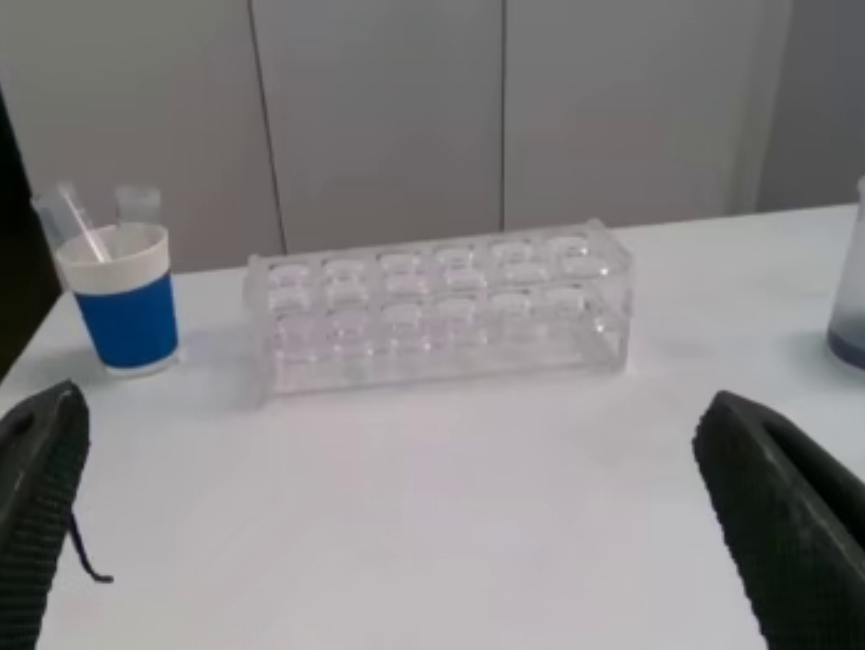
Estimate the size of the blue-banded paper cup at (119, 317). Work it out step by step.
Real span ~ 10.8 cm
Edge pixels: (110, 227), (125, 375)
Apparent span = sqrt((125 - 110)**2 + (375 - 227)**2) = 149 px
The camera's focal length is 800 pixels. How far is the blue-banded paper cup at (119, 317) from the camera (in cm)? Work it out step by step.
Distance from the camera = focal length * real span / apparent span = 800 * 10.8 / 149 = 58.0 cm
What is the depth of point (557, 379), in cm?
51.1
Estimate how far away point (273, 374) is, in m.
0.527
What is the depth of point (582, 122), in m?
1.253
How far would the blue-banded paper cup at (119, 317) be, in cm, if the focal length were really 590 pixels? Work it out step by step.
Distance from the camera = focal length * real span / apparent span = 590 * 10.8 / 149 = 42.8 cm
